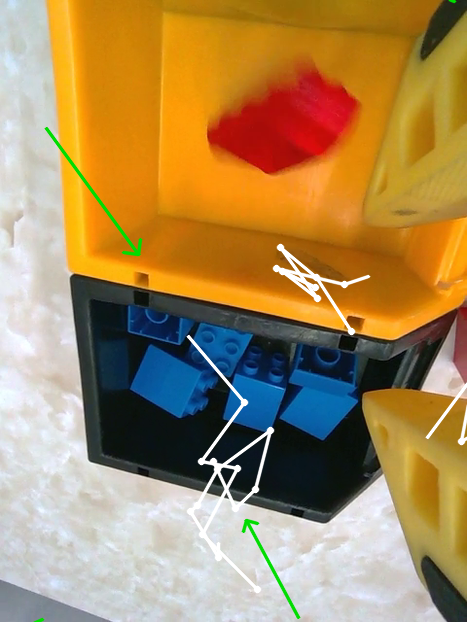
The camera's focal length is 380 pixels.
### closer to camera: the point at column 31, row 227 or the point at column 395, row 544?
Of the point at column 31, row 227 and the point at column 395, row 544, the lower depth value goes to the point at column 31, row 227.

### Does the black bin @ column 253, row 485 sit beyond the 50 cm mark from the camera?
no

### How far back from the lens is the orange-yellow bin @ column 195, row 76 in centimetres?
By my estimate, the orange-yellow bin @ column 195, row 76 is 19.0 cm from the camera.

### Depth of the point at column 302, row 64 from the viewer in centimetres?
From where the picture was taken, the point at column 302, row 64 is about 17.9 cm away.

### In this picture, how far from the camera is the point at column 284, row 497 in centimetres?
Seen from the camera, the point at column 284, row 497 lies at a depth of 21.0 cm.

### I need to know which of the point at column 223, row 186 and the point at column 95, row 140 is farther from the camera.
From the camera's viewpoint, the farther of the point at column 223, row 186 and the point at column 95, row 140 is the point at column 223, row 186.

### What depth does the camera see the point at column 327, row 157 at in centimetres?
From where the picture was taken, the point at column 327, row 157 is about 19.5 cm away.

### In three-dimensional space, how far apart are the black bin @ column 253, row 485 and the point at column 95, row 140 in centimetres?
Going straight from the black bin @ column 253, row 485 to the point at column 95, row 140 covers 18.8 cm.

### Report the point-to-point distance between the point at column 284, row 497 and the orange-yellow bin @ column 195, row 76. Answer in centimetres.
The distance separating the point at column 284, row 497 and the orange-yellow bin @ column 195, row 76 is roughly 22.6 cm.

